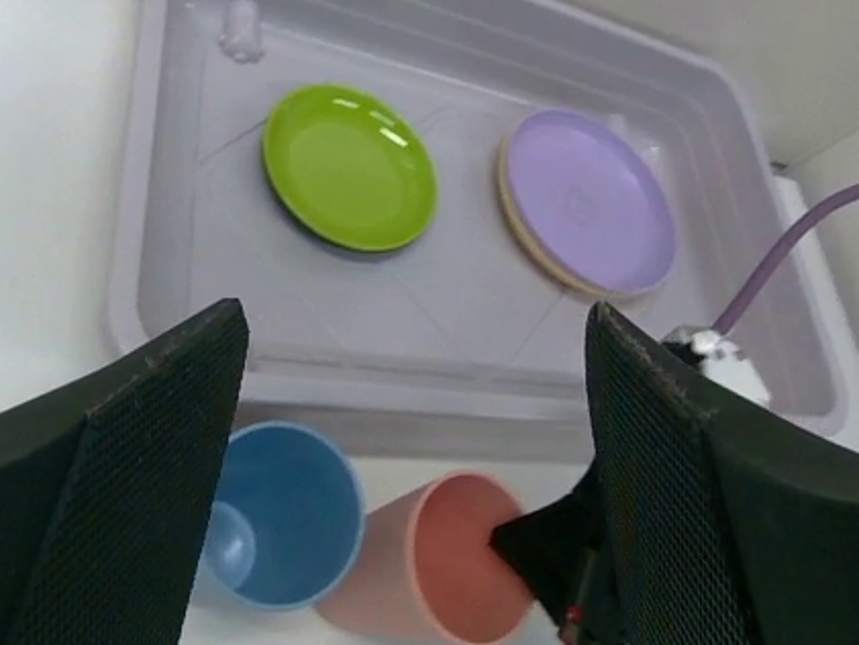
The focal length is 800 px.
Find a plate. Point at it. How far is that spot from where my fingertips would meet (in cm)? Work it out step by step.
Where the fingertips would meet: pixel (409, 313), depth: about 14.9 cm
Plate: pixel (349, 166), depth: about 64.8 cm
Forward = object depth - fingertip depth = 64.8 - 14.9 = 49.9 cm
Right of the fingertips: about -6.9 cm
Down from the fingertips: about -6.3 cm
Distance = sqrt(forward^2 + right^2 + down^2) = sqrt(49.9^2 + (-6.9)^2 + (-6.3)^2) = 50.8 cm
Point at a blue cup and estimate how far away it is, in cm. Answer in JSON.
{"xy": [286, 527], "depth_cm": 45.2}
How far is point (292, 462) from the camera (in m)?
0.422
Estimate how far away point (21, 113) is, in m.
0.538
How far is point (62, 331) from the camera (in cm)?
48.6
